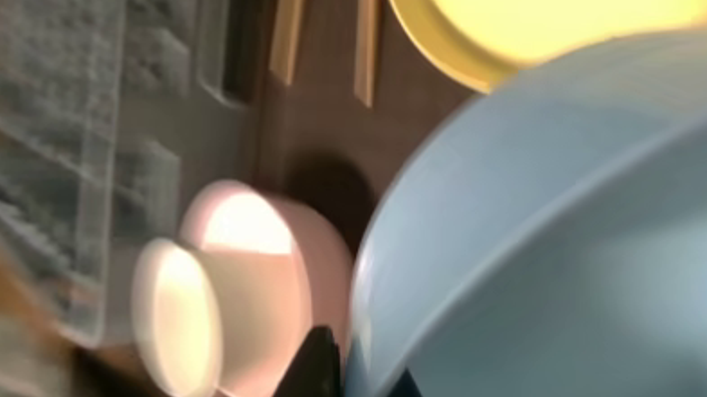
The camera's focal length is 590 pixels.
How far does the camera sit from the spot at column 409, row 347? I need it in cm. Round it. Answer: 7
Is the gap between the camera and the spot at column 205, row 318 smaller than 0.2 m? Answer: no
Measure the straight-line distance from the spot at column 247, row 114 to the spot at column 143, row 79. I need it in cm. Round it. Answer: 7
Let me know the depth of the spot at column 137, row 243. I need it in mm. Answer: 368
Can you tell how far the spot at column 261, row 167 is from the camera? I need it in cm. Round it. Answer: 39
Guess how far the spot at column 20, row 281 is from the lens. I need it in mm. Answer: 486
